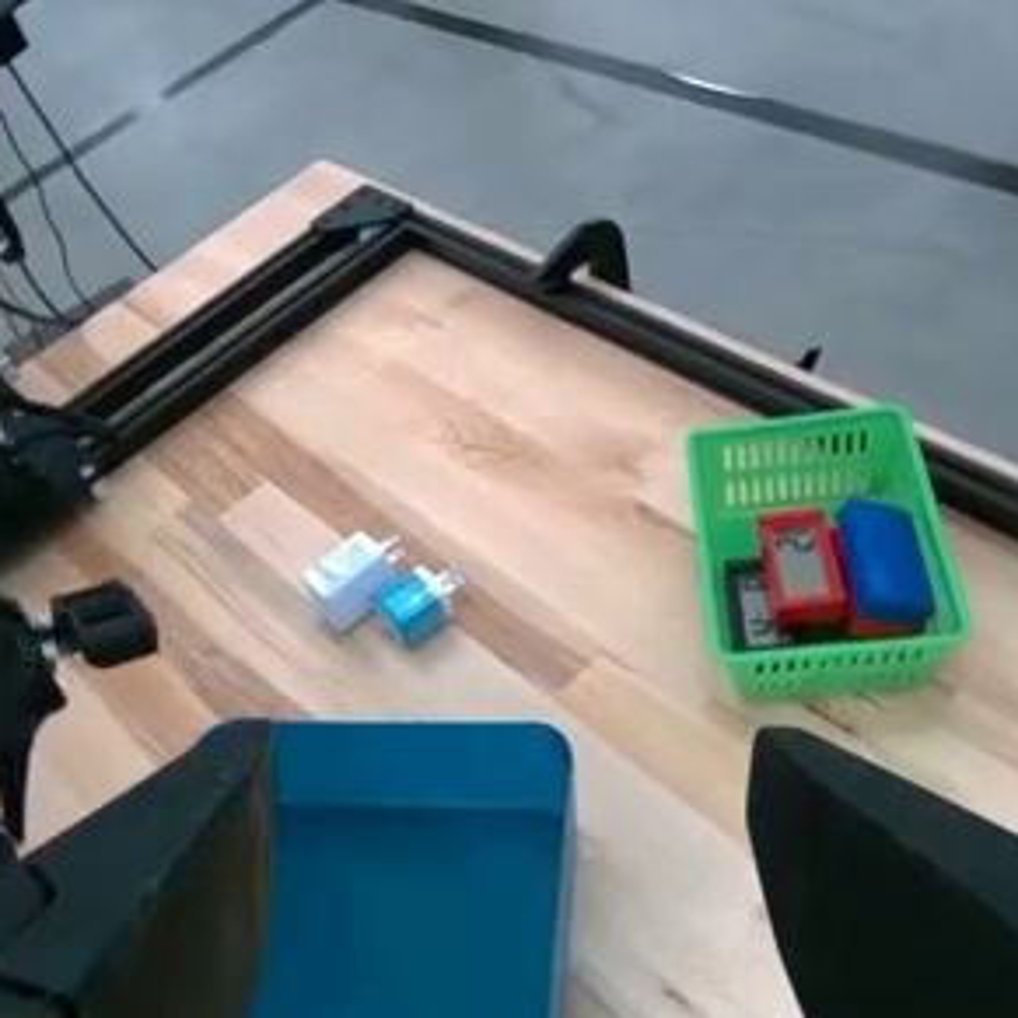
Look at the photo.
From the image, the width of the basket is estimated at 116 millimetres.
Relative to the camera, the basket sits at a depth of 621 millimetres.
